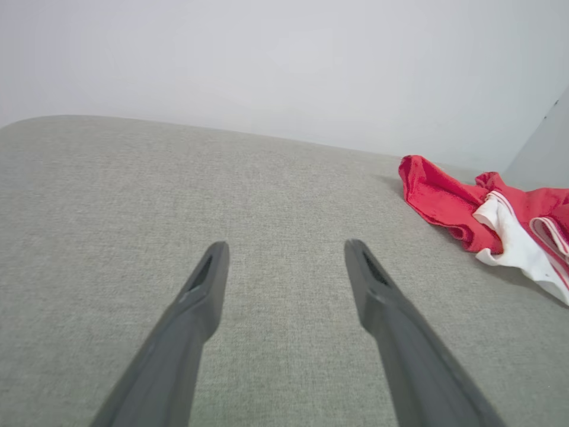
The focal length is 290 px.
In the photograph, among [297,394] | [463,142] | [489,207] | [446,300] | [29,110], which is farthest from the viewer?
[463,142]

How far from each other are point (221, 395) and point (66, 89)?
0.58m

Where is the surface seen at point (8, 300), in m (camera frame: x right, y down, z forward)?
(-0.182, 0.058, 0.188)

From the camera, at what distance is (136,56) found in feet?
1.57

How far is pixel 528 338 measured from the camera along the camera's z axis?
23.6cm

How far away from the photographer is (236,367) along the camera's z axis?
0.18 meters

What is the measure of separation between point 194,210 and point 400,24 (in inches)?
19.19

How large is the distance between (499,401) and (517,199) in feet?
0.87

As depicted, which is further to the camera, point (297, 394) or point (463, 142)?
point (463, 142)

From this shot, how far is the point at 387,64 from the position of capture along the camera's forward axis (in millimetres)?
536

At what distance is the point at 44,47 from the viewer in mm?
451

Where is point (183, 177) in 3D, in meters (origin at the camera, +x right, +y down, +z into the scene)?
(-0.109, -0.039, 0.315)

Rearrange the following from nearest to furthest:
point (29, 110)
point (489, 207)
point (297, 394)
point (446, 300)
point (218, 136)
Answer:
point (297, 394), point (446, 300), point (489, 207), point (218, 136), point (29, 110)

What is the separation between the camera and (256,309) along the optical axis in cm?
21.2

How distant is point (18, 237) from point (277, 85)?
449 mm

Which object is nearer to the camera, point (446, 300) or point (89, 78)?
point (446, 300)

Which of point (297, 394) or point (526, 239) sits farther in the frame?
point (526, 239)

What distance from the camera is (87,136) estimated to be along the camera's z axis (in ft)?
1.18

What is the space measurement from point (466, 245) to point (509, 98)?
527 mm

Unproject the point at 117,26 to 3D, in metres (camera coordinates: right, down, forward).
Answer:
(-0.265, -0.297, 0.446)

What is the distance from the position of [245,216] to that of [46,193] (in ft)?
0.61

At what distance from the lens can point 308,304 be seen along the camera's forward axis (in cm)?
22.2

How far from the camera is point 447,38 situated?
517mm
